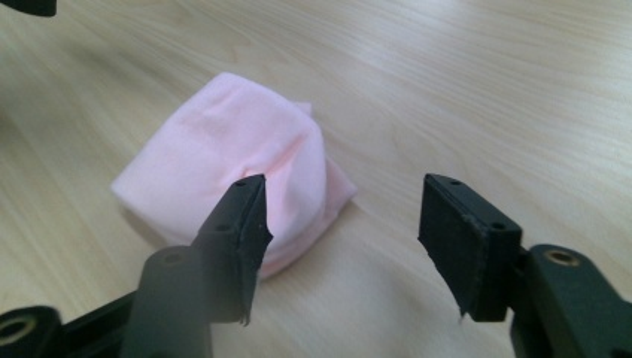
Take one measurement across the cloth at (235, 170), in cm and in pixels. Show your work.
Real size ≈ 8.9 cm
Edges: (172, 116), (315, 240)
Apparent size = √((315 - 172)² + (240 - 116)²) = 189 px
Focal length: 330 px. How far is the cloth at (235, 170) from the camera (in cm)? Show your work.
Distance = focal length × real size / apparent size = 330 × 8.9 / 189 = 15.5 cm
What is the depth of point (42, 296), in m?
0.135
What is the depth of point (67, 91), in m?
0.222
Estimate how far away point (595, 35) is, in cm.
21.6
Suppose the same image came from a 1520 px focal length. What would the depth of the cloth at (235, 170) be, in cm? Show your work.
Distance = focal length × real size / apparent size = 1520 × 8.9 / 189 = 71.6 cm
